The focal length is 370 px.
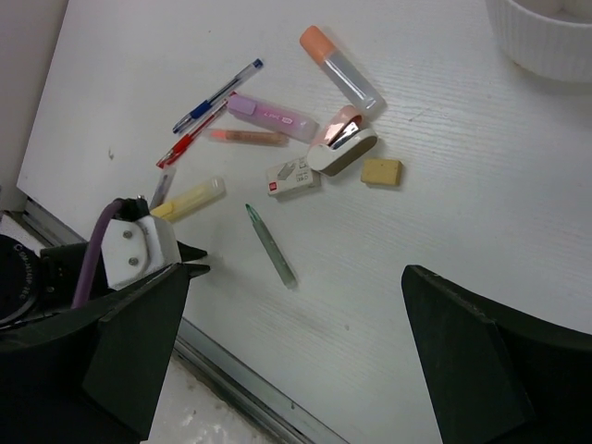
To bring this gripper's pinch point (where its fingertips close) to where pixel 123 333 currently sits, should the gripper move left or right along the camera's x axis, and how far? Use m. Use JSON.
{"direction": "left", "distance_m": 0.046}

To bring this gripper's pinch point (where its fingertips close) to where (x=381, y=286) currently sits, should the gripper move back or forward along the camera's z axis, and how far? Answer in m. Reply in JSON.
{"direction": "forward", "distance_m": 0.172}

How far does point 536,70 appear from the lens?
255 millimetres

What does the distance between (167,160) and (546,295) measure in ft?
1.412

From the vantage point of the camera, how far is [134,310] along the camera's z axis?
0.104 m

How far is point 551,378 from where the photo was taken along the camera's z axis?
61 mm

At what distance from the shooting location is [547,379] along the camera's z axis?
62 millimetres

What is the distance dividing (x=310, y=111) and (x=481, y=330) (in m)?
0.326

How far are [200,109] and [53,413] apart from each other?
426 millimetres

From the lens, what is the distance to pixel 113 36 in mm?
589

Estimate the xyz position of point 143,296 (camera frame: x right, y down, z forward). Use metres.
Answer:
(-0.045, 0.023, 0.110)

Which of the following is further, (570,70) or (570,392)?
(570,70)

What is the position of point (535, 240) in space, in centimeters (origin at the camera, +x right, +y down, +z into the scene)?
(17.9, 1.4, 26.6)

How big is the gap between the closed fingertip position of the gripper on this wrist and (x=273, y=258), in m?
0.227

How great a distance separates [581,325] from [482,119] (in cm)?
16.6

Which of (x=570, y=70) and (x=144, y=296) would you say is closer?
(x=144, y=296)

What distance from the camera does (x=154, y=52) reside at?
52.5 cm

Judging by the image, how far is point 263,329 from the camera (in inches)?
14.97

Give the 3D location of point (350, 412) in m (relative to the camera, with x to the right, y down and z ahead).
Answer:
(0.051, 0.172, 0.324)

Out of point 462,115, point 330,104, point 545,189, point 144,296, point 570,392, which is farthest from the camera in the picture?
point 330,104

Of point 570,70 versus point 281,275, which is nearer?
point 570,70

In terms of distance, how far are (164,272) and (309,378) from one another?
261 millimetres

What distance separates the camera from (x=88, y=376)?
3.20 inches

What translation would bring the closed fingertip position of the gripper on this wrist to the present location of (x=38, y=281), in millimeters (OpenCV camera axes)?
(-169, 20, 90)

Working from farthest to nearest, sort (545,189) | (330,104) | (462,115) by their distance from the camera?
(330,104)
(462,115)
(545,189)

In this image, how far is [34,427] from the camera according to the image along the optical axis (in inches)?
2.66

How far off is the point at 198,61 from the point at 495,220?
0.399m
